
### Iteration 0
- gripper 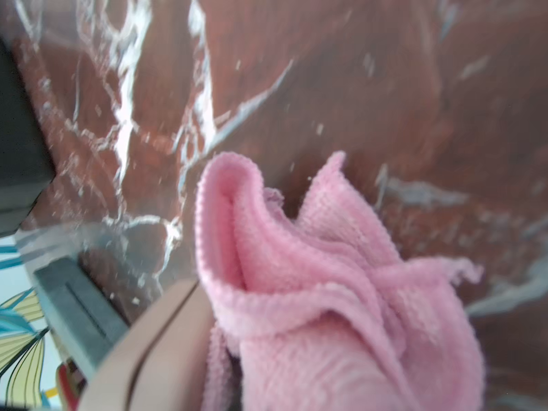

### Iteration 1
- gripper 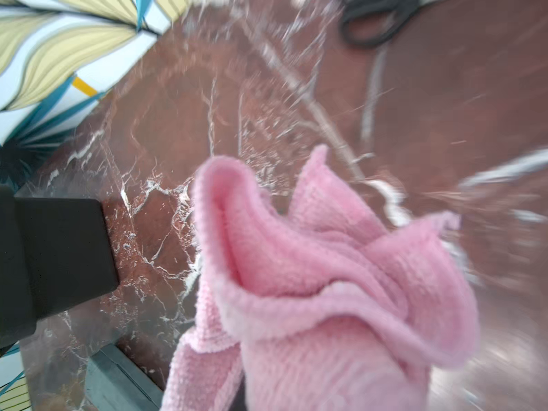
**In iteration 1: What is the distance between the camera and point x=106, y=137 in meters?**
0.383 metres

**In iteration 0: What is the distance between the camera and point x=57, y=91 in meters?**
0.207 metres

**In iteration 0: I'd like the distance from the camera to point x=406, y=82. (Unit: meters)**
0.063 metres

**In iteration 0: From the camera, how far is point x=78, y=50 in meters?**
0.169 metres

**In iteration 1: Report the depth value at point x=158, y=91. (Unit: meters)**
0.329 metres

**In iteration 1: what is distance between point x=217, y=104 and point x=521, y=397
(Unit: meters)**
0.380 metres

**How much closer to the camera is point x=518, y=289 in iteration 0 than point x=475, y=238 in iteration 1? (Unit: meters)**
0.120 metres

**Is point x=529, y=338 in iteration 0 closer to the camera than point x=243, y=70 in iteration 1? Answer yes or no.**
Yes

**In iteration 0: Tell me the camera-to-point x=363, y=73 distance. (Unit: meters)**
0.068 metres

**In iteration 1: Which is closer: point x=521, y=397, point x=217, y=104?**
Point x=521, y=397

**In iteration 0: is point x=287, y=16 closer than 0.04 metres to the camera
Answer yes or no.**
No

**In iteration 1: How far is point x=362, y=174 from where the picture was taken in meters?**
0.215 metres

